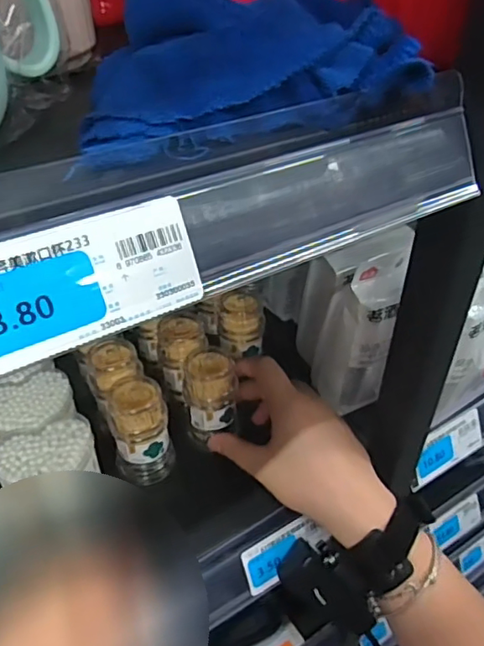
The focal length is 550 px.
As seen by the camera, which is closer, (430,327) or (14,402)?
(430,327)

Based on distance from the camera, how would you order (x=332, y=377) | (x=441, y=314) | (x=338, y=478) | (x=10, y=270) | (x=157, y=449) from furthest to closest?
(x=332, y=377), (x=157, y=449), (x=338, y=478), (x=441, y=314), (x=10, y=270)

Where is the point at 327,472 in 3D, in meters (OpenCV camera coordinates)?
(0.057, 0.099, 0.361)

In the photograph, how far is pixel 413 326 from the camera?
0.343 meters

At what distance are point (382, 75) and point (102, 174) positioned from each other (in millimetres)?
118

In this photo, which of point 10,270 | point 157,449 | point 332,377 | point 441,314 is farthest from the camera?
point 332,377

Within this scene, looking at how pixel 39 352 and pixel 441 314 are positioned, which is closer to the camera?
pixel 39 352

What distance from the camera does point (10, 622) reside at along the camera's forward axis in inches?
11.31

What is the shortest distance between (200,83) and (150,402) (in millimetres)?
237

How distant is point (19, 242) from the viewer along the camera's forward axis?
0.173m

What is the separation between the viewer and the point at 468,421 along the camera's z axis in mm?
478

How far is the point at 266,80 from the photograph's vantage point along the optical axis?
0.214m

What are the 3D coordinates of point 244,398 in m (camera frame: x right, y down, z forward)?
(0.002, 0.062, 0.447)

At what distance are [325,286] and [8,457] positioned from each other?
0.268 meters

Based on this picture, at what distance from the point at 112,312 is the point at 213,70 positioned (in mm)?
101

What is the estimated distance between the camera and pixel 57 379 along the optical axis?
0.395m

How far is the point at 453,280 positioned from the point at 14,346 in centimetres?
23.3

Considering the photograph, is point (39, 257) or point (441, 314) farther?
point (441, 314)

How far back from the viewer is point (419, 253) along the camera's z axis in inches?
12.37

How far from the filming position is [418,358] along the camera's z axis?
0.351 meters

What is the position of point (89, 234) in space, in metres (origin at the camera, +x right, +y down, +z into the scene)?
(-0.051, -0.029, 0.182)

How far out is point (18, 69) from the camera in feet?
0.750

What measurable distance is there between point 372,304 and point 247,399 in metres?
0.127
